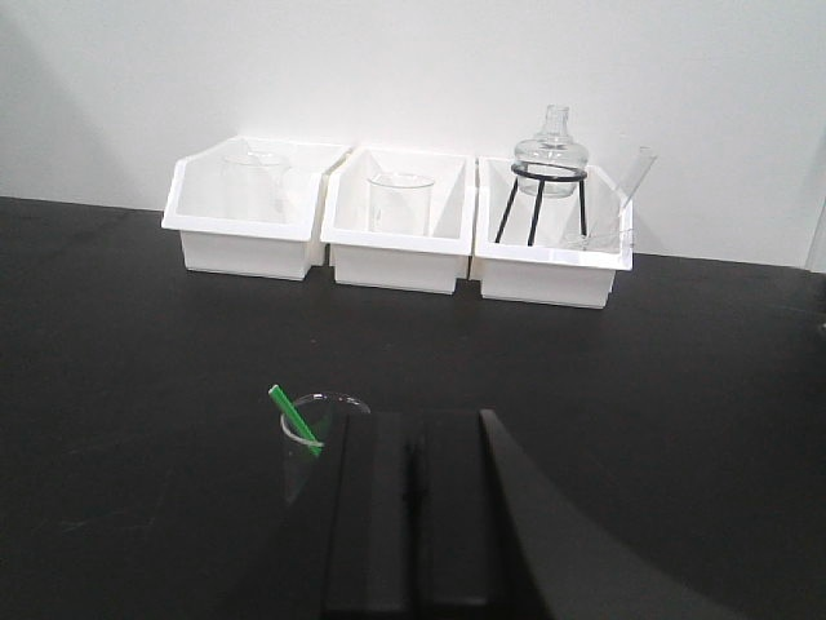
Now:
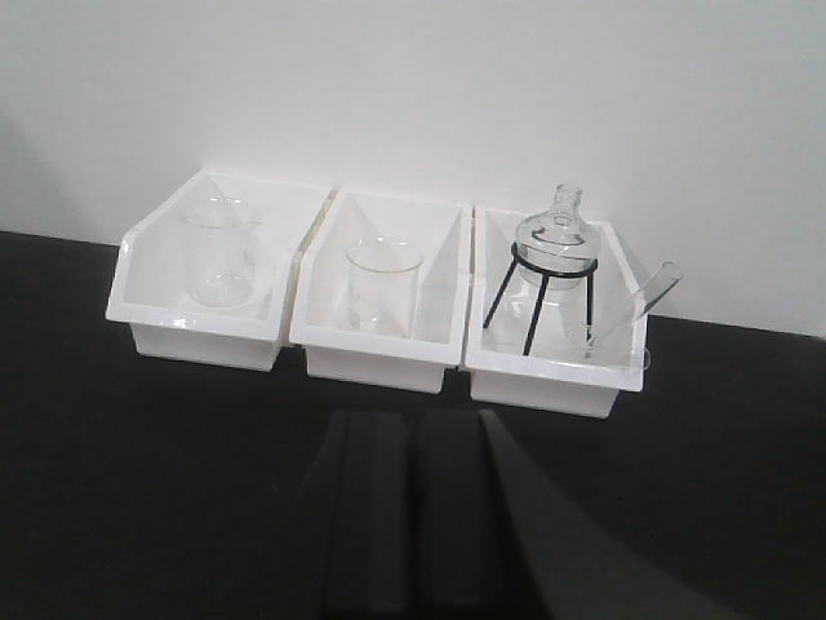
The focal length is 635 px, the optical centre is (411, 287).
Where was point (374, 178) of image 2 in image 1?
[389, 135]
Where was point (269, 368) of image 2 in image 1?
[301, 277]
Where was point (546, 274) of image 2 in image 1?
[542, 179]
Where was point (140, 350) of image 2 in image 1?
[188, 265]
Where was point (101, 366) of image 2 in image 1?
[155, 276]
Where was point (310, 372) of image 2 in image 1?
[338, 280]
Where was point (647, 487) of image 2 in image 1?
[641, 347]
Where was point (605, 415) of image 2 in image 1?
[602, 305]
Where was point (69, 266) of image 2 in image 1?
[120, 222]
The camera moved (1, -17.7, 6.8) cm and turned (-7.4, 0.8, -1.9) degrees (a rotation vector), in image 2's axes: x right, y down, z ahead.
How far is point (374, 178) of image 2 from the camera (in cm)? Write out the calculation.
In image 1: (389, 135)
Lens distortion: small
Corrected for the turn = (389, 135) rotated by (7.4, -0.8, 1.9) degrees = (386, 44)
Disparity in y = 44 − 178 = -134 px
Pixels from centre = 44 − 287 = -243 px
Depth = (focal length × move down − pixels from centre × move ahead) / disparity = (635 × (-17.7) − (-243) × 6.8) / (-134) = (-11239.5 − (-1652.4)) / (-134) = -9587.1 / (-134) = 71.5 cm
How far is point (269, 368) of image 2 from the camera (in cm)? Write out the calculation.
In image 1: (301, 277)
Lens distortion: small
Corrected for the turn = (301, 277) rotated by (7.4, -0.8, 1.9) degrees = (292, 190)
Disparity in y = 190 − 368 = -178 px
Pixels from centre = 190 − 287 = -97 px
Depth = (focal length × move down − pixels from centre × move ahead) / disparity = (635 × (-17.7) − (-97) × 6.8) / (-178) = (-11239.5 − (-659.6)) / (-178) = -10579.9 / (-178) = 59.4 cm
